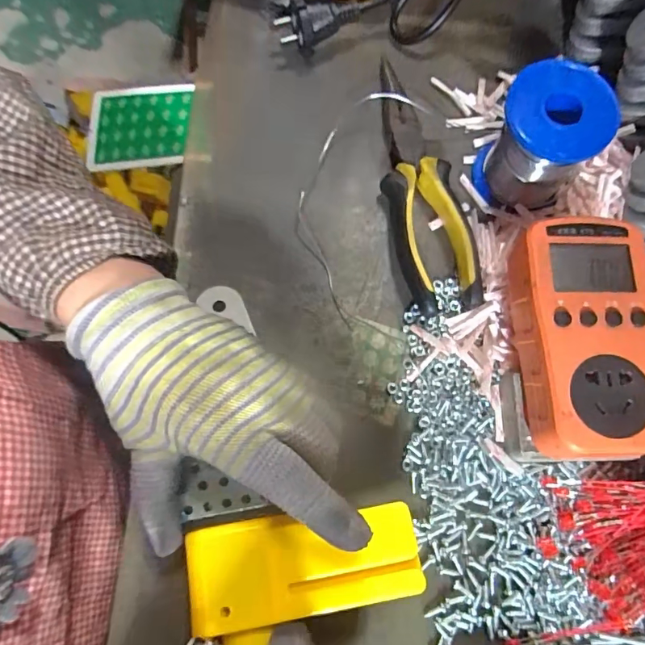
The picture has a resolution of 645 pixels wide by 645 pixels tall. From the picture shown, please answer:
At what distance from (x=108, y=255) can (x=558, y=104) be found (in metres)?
0.254

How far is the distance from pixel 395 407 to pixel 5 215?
0.720 feet

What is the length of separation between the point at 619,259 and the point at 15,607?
33.2cm

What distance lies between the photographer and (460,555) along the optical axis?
24.0 centimetres

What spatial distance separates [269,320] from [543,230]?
0.164 m

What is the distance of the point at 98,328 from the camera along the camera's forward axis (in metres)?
0.214

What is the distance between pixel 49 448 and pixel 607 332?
0.283 m

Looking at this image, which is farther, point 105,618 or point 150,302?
point 105,618

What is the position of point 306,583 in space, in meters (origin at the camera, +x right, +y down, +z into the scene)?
(-0.007, 0.120, 0.192)

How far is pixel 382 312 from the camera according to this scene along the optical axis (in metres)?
0.292

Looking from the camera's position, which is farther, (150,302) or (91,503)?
(91,503)

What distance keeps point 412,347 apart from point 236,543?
15.3 centimetres

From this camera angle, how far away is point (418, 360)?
0.277m

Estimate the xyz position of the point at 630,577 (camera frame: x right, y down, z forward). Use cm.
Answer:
(17.1, 14.1, 22.3)

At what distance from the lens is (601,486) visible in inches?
9.27

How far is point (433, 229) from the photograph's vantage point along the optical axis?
1.015ft

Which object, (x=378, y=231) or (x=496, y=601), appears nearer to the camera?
(x=496, y=601)

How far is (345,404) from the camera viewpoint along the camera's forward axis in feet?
0.896

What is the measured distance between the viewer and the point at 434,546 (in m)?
0.241

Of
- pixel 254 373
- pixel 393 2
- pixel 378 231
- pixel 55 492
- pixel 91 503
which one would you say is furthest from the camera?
pixel 393 2

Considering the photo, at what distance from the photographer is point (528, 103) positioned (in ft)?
0.867

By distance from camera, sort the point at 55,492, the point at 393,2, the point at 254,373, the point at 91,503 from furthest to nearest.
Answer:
the point at 393,2, the point at 91,503, the point at 55,492, the point at 254,373

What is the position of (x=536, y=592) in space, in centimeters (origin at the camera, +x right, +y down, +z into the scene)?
(12.2, 15.4, 23.1)
